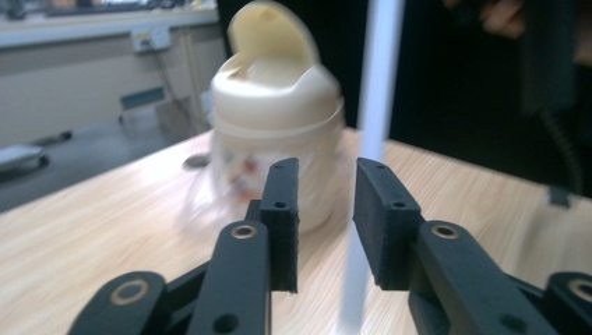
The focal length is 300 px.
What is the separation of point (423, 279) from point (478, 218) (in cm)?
35.1

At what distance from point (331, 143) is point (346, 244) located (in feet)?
0.376

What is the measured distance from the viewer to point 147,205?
1.289ft

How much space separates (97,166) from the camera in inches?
61.99

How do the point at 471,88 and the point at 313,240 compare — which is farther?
the point at 471,88

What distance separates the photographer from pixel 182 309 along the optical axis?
61mm

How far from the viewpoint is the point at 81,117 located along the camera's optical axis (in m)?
1.271

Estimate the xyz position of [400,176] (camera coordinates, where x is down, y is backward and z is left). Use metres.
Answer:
(0.013, -0.443, -0.152)

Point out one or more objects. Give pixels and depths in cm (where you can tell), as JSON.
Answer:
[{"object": "straw", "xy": [380, 84]}, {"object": "bin", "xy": [275, 105], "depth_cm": 25.8}]

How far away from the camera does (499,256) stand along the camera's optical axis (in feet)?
1.032

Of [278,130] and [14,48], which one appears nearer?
[278,130]

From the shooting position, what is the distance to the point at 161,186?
0.432 m

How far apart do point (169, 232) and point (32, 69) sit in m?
1.186

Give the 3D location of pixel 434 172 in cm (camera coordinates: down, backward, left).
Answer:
(0.7, -45.1, -20.7)

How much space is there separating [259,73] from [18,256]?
32.3 cm

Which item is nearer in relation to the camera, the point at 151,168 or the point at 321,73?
the point at 321,73

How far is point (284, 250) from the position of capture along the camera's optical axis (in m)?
0.077

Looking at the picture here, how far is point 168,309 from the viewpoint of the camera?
0.190ft
